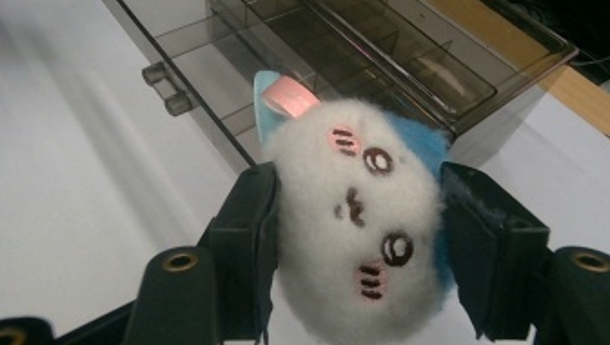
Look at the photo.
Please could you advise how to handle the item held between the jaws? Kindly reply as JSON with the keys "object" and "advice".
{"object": "soft toy", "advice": "Hold it with a gentle, steady grip and avoid pulling on the fuzzy fabric or stitched face."}
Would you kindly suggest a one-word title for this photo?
Gripped
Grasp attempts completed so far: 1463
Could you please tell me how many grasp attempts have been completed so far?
1463 grasp attempts
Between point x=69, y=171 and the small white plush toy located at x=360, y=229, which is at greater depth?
point x=69, y=171
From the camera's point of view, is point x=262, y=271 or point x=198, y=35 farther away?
point x=198, y=35
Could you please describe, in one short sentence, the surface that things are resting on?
It is a plain, light-coloured, smooth surface.
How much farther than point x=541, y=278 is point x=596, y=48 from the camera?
1457 mm
